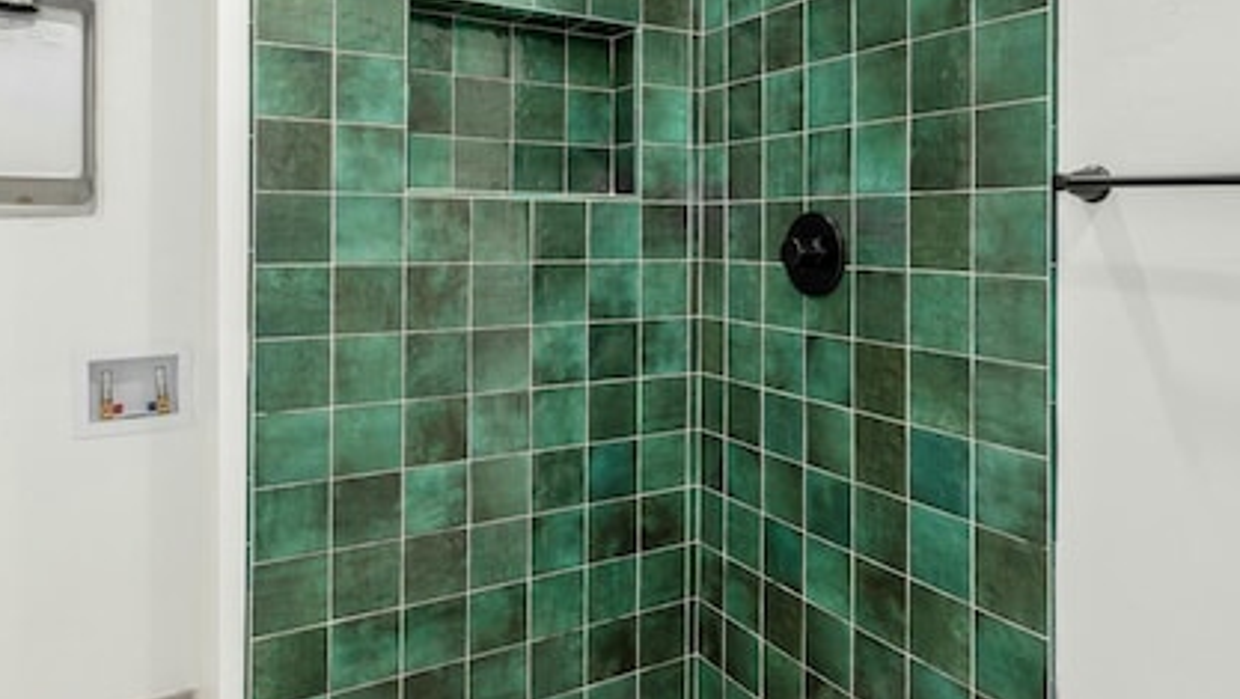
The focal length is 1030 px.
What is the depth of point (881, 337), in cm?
160.2
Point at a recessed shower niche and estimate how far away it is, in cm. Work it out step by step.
Pixel: (518, 102)
Opposite edges: (408, 75), (631, 126)
Span in pixels = √((631 - 408)² + (126 - 75)²) = 229 px
Physical span ≈ 43.9 cm
Distance from the camera = focal length · physical span / span in pixels = 1030 · 43.9 / 229 = 197.5 cm
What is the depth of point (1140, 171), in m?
1.294
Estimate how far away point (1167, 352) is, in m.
1.261
